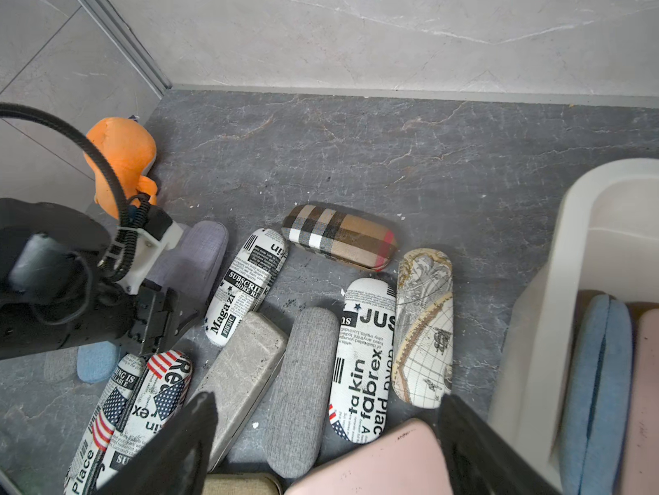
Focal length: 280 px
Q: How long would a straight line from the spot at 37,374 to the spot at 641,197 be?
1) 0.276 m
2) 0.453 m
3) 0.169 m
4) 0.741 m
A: 4
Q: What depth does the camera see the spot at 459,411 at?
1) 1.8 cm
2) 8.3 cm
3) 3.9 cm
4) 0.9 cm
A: 2
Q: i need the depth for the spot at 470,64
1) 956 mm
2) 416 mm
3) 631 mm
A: 2
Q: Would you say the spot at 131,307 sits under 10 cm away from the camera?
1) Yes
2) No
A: 2
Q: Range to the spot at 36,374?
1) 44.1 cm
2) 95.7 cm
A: 1
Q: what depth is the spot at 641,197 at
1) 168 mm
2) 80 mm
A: 1
